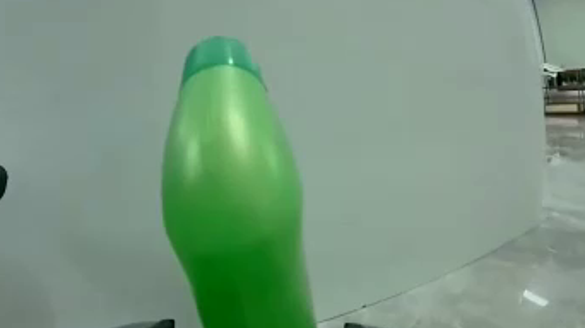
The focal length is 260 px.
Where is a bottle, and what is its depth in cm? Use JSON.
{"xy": [230, 192], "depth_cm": 6.0}
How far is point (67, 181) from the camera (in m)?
0.184
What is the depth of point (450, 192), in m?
0.249
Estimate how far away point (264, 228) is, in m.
0.062
